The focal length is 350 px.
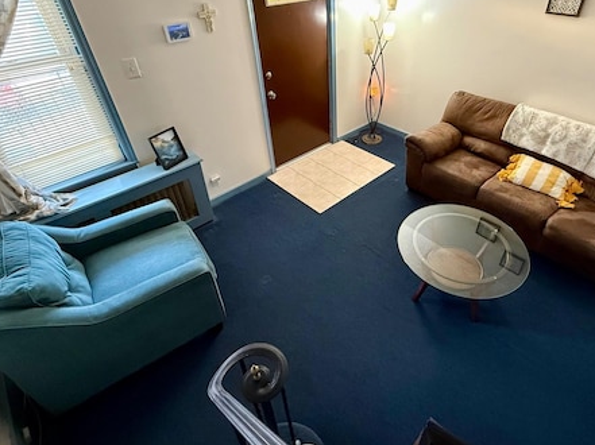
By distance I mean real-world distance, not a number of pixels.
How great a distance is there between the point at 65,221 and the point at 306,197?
1802 mm

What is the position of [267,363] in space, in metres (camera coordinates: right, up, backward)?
(-0.15, -0.81, -2.18)

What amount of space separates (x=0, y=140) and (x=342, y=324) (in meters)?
2.36

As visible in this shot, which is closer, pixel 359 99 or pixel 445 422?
pixel 445 422

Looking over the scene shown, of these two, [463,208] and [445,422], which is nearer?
[445,422]

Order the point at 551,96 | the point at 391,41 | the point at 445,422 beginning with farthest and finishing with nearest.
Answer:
the point at 391,41 → the point at 551,96 → the point at 445,422

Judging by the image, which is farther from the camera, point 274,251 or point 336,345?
point 274,251

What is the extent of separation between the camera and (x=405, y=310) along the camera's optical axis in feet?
7.49

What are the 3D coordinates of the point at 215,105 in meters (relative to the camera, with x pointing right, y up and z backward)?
(-0.66, 0.98, -2.92)

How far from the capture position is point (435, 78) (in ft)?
11.1

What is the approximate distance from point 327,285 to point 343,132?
223cm

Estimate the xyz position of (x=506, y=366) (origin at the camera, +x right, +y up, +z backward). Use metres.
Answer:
(1.22, -0.82, -1.94)

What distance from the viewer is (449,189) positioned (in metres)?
2.80

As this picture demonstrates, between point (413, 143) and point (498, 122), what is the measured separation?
2.63 feet

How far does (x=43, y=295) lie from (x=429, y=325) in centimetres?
203

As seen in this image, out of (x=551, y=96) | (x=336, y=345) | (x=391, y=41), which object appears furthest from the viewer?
(x=391, y=41)

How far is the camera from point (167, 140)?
275cm

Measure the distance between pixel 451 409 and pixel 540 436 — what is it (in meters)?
0.43

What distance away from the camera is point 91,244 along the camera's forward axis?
2.36 metres

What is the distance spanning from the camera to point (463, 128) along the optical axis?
3.06 metres

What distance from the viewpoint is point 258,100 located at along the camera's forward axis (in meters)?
3.15

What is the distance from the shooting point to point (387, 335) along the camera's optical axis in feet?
7.15

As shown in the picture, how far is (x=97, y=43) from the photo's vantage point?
229 centimetres
